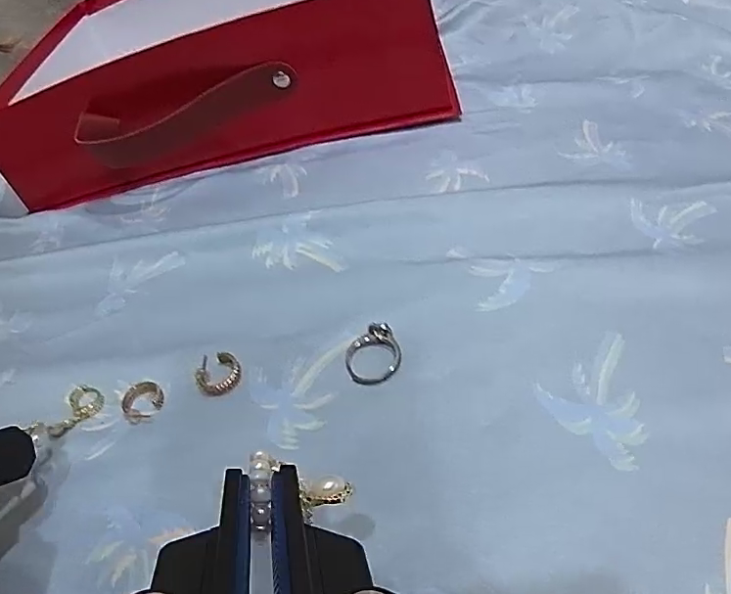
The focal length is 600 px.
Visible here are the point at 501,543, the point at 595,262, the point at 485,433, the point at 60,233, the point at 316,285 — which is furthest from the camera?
the point at 60,233

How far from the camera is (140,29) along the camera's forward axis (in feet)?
1.779

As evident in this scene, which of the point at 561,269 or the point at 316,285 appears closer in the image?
the point at 561,269

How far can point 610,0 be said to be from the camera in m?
0.426

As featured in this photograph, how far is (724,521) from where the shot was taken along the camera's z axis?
0.147 meters

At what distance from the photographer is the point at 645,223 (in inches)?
10.03

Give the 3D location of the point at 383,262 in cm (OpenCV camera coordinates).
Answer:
(0.8, -1.5, 26.6)

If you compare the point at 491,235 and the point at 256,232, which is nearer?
the point at 491,235

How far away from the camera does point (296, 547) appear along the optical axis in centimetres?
9.2

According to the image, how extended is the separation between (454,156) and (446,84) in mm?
52

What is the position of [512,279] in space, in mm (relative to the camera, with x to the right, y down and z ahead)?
(60, -8, 241)

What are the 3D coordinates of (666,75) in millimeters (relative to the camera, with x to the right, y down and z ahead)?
(215, -154, 368)

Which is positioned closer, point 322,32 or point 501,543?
point 501,543

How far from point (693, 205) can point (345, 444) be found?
0.651ft

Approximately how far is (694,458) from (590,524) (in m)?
0.042

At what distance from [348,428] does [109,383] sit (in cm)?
11.2

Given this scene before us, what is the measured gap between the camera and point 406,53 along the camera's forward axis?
1.087 ft

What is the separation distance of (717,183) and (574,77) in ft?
0.487

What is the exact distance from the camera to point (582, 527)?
157 millimetres

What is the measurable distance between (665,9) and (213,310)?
17.10 inches

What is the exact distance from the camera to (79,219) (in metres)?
0.375

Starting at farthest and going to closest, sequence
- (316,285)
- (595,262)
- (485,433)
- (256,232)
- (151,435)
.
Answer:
(256,232) > (316,285) > (595,262) > (151,435) > (485,433)

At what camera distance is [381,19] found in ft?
1.030
